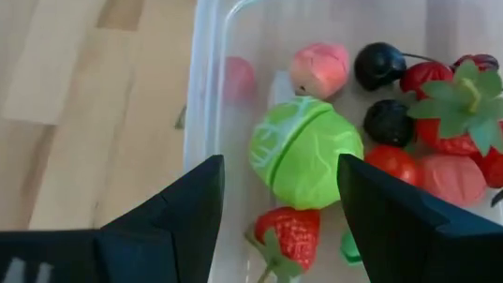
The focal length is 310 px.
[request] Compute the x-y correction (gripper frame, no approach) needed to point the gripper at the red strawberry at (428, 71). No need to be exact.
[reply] right 0.08 meters, up 0.02 meters
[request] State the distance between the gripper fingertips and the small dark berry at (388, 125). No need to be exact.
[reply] 0.07 meters
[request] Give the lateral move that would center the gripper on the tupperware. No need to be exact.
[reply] right 0.11 meters
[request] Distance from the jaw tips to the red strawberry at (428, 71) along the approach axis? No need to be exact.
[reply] 0.05 meters
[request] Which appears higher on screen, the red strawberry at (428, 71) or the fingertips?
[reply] the red strawberry at (428, 71)
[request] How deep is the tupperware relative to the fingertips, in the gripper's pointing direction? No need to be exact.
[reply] 0.10 meters
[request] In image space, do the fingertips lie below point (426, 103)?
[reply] yes
